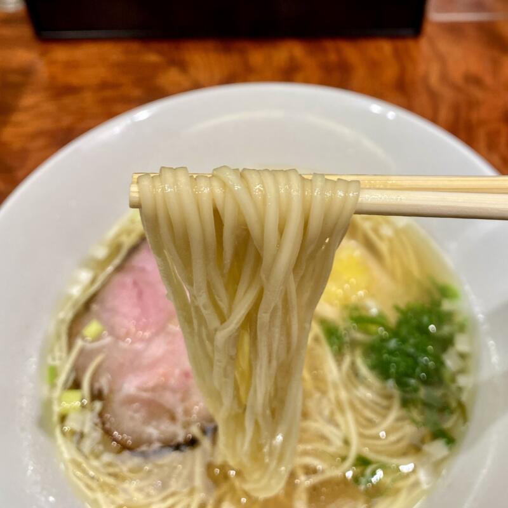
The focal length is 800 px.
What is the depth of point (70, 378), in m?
0.28
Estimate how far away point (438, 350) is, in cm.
28.5
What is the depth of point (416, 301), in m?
0.30
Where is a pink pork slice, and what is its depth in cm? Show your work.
Pixel: (141, 359)
Opposite edges: (124, 262), (158, 443)
Size in pixels = sqrt((158 - 124)**2 + (443 - 262)**2) = 184 px
Physical size ~ 6.5 cm
Distance from the camera = focal length * physical size / size in pixels = 800 * 6.5 / 184 = 28.3 cm
